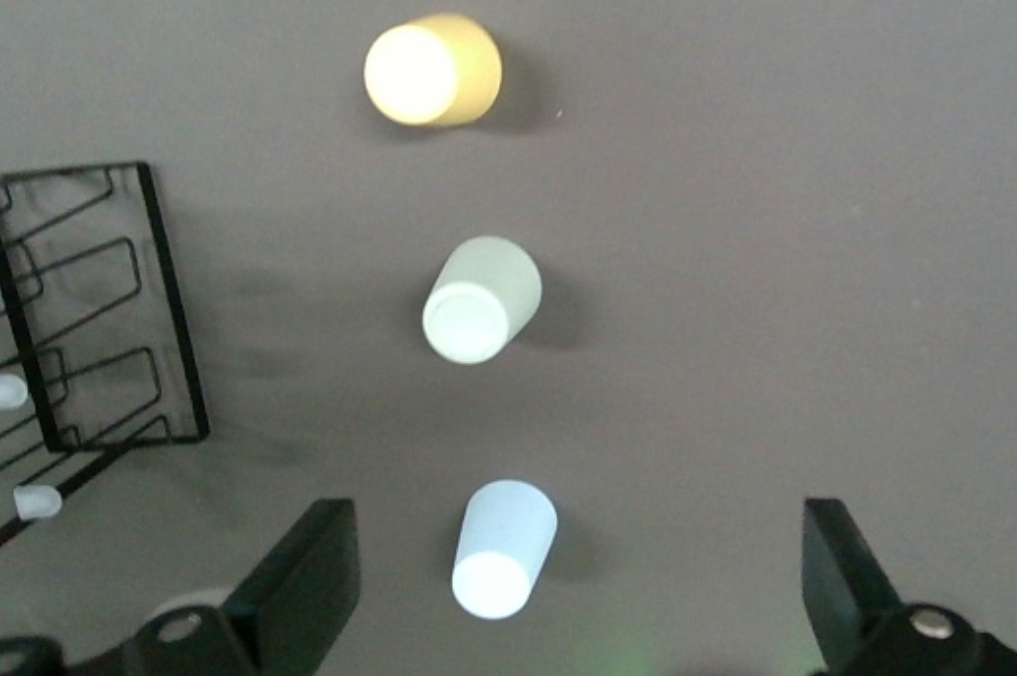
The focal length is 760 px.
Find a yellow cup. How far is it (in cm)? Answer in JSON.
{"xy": [433, 69], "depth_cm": 44.8}
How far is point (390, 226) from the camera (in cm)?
56.4
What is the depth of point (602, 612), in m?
0.652
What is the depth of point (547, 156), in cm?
54.5
